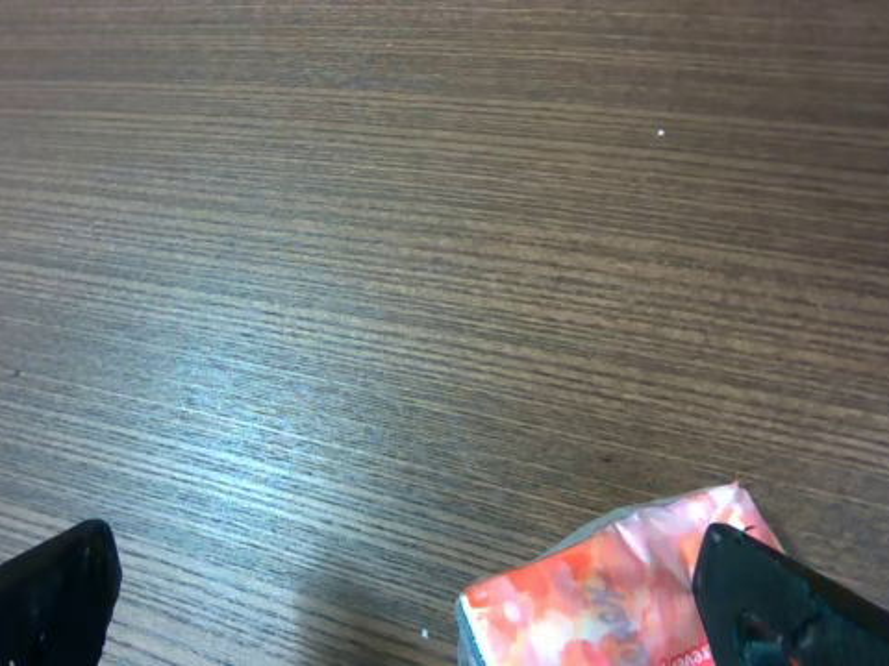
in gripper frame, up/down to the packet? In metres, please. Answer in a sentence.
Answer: Jog 0.013 meters down.
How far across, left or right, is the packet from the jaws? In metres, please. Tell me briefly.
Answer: Around 0.033 meters right.
